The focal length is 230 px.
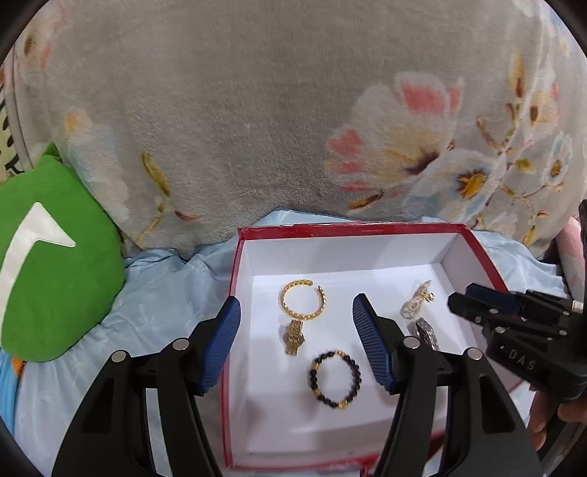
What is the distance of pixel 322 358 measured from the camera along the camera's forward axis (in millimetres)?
233

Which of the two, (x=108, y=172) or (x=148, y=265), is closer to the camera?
(x=108, y=172)

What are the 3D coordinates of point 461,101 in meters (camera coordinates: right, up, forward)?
(0.211, 0.171, 0.191)

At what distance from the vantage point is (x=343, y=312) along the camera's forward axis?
280mm

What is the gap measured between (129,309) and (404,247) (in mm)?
404

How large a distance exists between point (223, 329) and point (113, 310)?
30.3 centimetres

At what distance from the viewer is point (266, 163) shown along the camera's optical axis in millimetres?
266

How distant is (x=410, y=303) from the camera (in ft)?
0.914

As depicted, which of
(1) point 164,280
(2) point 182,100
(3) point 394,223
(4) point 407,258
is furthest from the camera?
(4) point 407,258

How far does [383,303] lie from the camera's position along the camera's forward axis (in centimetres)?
28.8

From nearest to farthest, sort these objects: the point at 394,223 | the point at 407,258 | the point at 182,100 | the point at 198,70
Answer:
the point at 198,70 → the point at 182,100 → the point at 394,223 → the point at 407,258

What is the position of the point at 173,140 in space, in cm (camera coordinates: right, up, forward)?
(-13.8, 11.2, 22.0)

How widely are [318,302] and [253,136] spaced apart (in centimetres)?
21.8

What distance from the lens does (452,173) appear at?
0.281 meters

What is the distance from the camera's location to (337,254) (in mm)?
299

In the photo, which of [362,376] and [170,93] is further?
[362,376]

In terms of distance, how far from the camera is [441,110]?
0.672 feet

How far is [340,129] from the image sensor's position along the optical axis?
23.4 centimetres

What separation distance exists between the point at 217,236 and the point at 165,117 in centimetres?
19.3

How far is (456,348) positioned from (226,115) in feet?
1.331

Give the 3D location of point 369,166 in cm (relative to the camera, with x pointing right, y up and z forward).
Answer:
(9.7, 9.2, 27.3)

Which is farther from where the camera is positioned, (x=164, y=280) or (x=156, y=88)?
(x=164, y=280)

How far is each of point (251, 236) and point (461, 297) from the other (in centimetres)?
23.0
